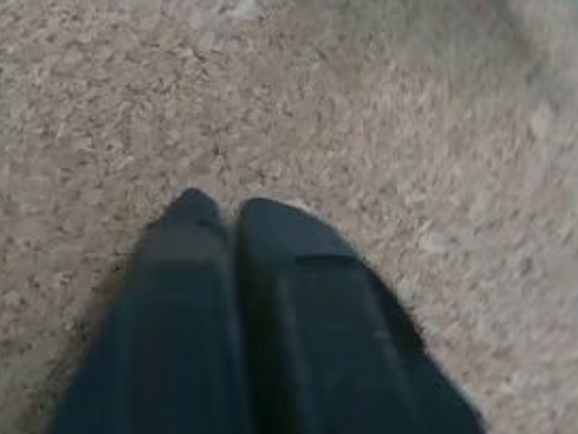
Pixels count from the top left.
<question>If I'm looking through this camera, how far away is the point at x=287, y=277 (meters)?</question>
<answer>0.082m.</answer>
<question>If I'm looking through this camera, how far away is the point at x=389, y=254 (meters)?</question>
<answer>0.117m.</answer>
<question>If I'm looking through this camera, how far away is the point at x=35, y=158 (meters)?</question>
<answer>0.106m.</answer>
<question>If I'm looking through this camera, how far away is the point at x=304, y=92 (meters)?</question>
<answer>0.127m.</answer>
